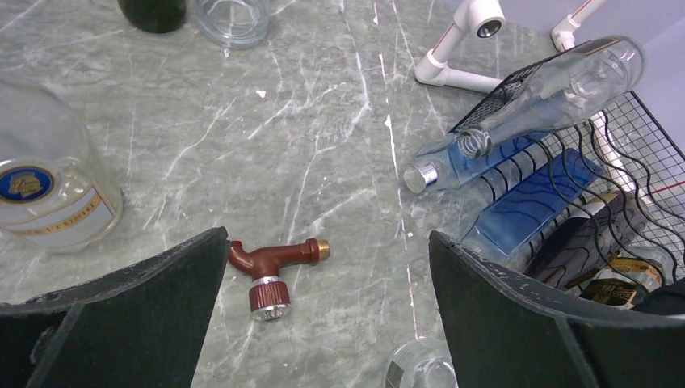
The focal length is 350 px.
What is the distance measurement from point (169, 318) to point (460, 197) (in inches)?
17.57

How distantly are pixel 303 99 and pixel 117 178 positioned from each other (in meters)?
0.235

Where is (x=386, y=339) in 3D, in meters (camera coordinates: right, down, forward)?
(0.049, 0.158, 0.382)

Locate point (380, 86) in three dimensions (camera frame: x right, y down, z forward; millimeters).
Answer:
(57, -163, 515)

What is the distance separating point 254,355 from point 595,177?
508 millimetres

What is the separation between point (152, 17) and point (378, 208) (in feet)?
1.143

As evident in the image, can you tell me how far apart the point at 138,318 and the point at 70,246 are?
28.2 cm

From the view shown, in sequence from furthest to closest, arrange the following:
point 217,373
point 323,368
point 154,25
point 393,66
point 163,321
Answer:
point 393,66 > point 154,25 > point 323,368 > point 217,373 > point 163,321

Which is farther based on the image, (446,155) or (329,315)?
(446,155)

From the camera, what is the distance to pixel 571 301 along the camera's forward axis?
7.6cm

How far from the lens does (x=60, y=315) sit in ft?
0.203

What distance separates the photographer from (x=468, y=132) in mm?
327

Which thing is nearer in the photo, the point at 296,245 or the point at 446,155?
the point at 296,245

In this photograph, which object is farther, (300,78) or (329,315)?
(300,78)

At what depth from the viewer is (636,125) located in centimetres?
71.7

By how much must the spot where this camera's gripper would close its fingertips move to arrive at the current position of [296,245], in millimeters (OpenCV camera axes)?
(-42, 34, 217)

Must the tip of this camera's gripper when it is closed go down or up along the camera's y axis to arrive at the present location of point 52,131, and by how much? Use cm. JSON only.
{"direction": "up", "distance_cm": 5.9}

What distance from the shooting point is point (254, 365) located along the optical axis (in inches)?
13.00

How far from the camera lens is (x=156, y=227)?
13.58 inches

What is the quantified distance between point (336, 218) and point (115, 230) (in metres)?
0.226

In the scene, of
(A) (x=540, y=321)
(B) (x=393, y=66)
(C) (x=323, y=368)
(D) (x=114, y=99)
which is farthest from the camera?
(B) (x=393, y=66)

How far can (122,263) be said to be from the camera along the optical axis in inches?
12.76

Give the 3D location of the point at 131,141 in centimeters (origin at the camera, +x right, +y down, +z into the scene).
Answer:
(-22.3, -5.8, 36.7)

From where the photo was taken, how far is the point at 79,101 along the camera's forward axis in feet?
1.194

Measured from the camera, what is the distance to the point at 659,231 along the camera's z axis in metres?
0.552

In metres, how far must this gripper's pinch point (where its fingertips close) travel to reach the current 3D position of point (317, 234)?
0.252

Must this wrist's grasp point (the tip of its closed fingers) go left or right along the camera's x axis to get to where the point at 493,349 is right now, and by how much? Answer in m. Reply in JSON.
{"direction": "right", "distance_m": 0.044}
